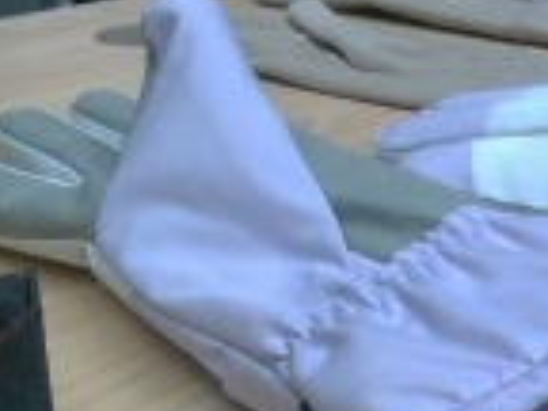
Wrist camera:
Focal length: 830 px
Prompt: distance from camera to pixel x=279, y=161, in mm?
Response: Around 208 mm.

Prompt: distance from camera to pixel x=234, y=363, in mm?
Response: Around 187 mm.

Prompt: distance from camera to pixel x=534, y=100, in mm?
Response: Around 269 mm.

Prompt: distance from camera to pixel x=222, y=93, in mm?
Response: Around 215 mm.

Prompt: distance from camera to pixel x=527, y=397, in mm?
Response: Around 139 mm.

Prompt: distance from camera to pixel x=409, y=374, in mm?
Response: Around 148 mm.

